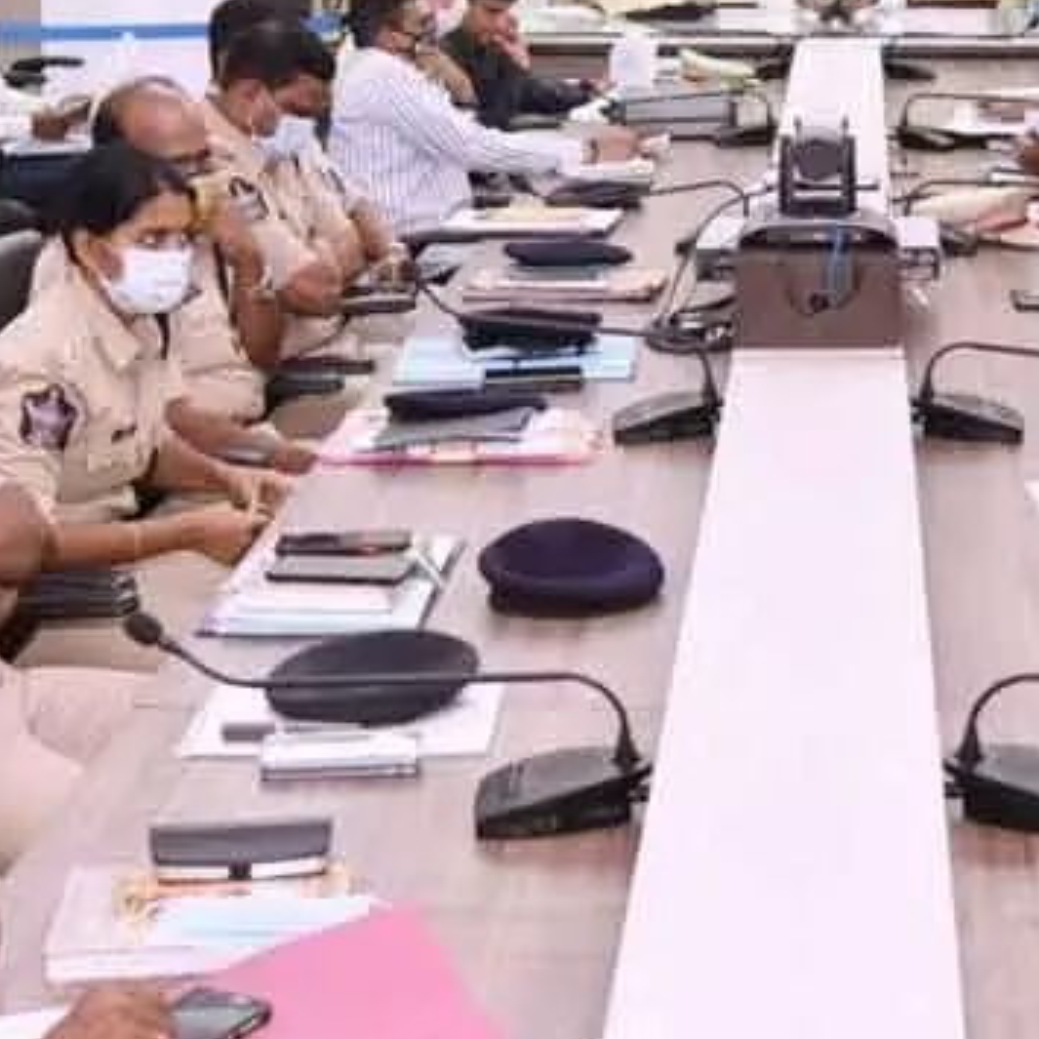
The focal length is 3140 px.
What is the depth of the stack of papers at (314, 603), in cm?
335.0
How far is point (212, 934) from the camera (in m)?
2.44
